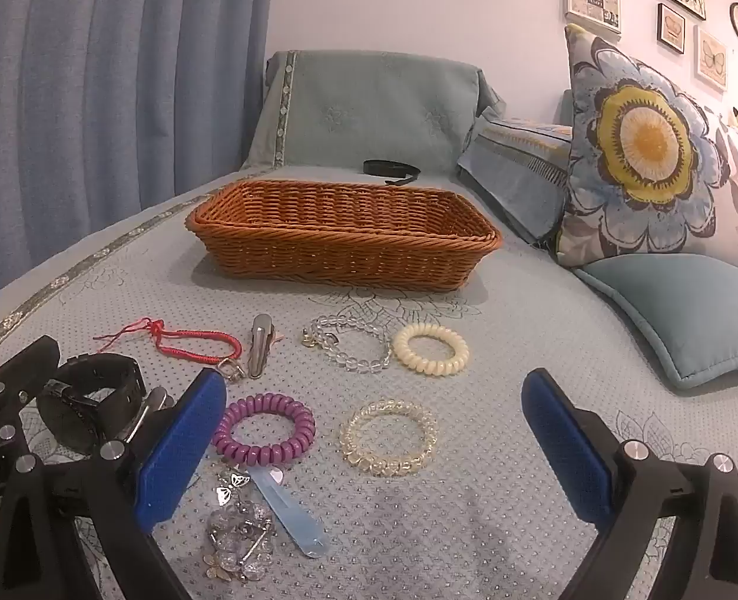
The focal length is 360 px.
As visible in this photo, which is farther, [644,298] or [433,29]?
[433,29]

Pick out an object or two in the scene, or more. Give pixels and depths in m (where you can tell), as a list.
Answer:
- cream coil hair tie [431, 347]
- light blue hair clip [293, 516]: 0.135 m
- pale yellow bead bracelet [389, 437]
- black band [391, 168]

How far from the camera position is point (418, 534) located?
139mm

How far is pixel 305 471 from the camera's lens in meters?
0.165

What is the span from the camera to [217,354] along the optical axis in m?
0.237

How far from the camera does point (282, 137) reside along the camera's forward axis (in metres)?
1.173

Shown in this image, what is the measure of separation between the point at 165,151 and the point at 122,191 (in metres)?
0.176

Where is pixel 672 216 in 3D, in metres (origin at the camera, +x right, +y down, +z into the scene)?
(0.428, -0.109, 0.368)

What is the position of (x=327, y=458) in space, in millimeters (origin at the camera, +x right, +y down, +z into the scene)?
(-22, 82, 174)

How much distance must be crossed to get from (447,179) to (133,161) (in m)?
0.911

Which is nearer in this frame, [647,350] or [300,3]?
[647,350]

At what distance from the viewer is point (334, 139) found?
117.0 centimetres

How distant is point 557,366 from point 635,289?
20.2 centimetres

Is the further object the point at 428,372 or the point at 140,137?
the point at 140,137

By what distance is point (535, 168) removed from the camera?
61.7cm

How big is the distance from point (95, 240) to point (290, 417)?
47.7 cm

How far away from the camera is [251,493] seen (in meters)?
0.150

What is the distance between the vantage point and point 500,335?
0.293 m
